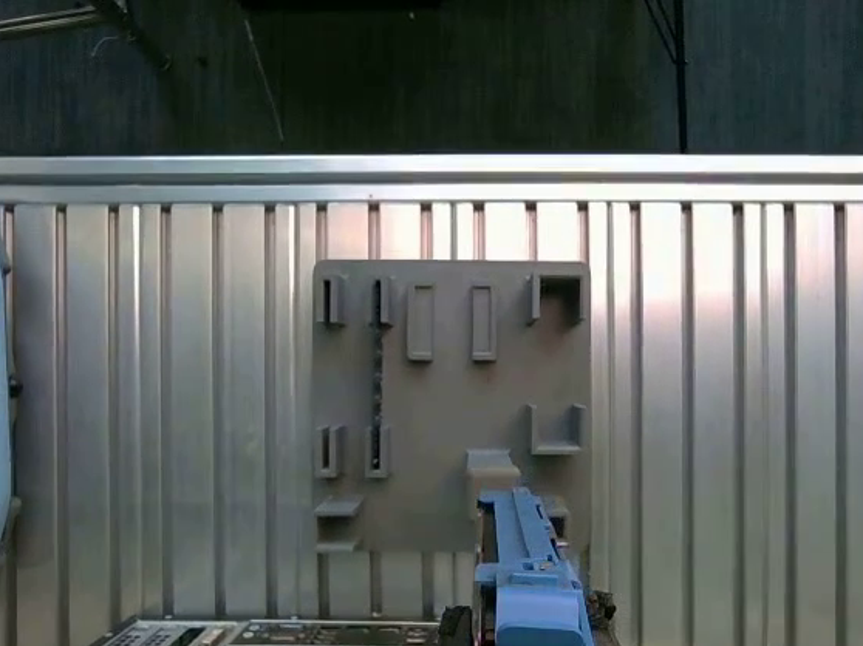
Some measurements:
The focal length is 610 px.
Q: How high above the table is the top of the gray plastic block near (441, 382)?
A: 4.5cm.
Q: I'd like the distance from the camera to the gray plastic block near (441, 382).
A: 45.2cm.
